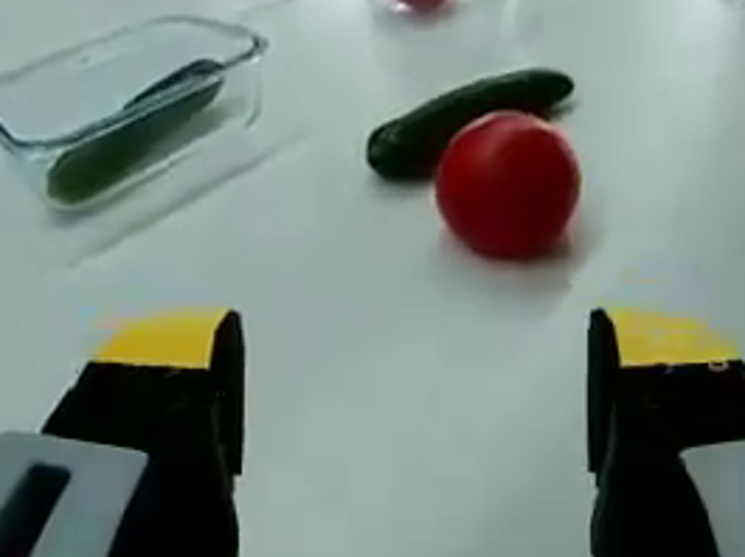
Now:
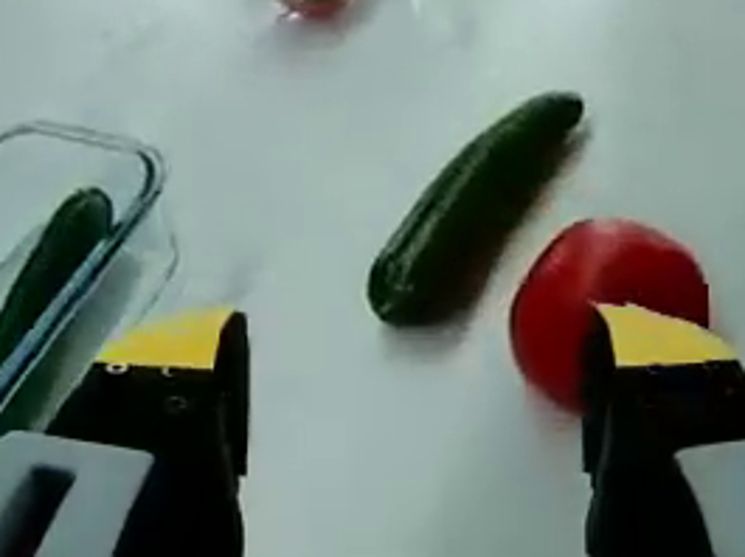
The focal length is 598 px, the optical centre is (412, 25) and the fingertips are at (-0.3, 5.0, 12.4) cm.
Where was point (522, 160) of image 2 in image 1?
[509, 103]
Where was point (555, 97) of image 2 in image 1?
[552, 73]
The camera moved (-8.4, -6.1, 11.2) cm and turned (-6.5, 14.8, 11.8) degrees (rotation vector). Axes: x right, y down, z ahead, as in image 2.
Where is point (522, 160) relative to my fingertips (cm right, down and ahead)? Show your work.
Same point in image 1: (509, 103)
Lens distortion: small
Corrected for the turn = (509, 103) rotated by (6.5, -14.8, -11.8) degrees = (361, 29)
Disparity in x = 361 - 522 = -161 px
Pixels from centre = 361 - 412 = -51 px
Depth = (focal length * move right - pixels from centre * move ahead) / disparity = (598 * (-8.4) - (-51) * 11.2) / (-161) = (-5023.2 - (-571.2)) / (-161) = -4452 / (-161) = 27.7 cm
Right of the camera: about 5.2 cm
Down from the camera: about 6.4 cm
From the fingertips = (right, down, depth) - fingertips = (5.2, 6.4, 27.7) - (-0.3, 5.0, 12.4) = (5.5, 1.4, 15.3) cm
Is that point where the fingertips would close? no
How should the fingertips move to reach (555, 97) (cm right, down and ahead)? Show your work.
Same point in image 1: (552, 73)
Lens distortion: small
Corrected for the turn = (552, 73) rotated by (6.5, -14.8, -11.8) degrees = (396, -8)
Disparity in x = 396 - 555 = -159 px
Pixels from centre = 396 - 412 = -16 px
Depth = (focal length * move right - pixels from centre * move ahead) / disparity = (598 * (-8.4) - (-16) * 11.2) / (-159) = (-5023.2 - (-179.2)) / (-159) = -4844 / (-159) = 30.5 cm
Right of the camera = (x - centre x) * depth / focal length = (555 - 412) * 30.5 / 598 = 7.3 cm
Down from the camera = (y - centre y) * depth / focal length = (97 - 25) * 30.5 / 598 = 3.7 cm
From the fingertips = (right, down, depth) - fingertips = (7.3, 3.7, 30.5) - (-0.3, 5.0, 12.4) = (7.6, -1.3, 18.1) cm
Is that point where the fingertips would close? no
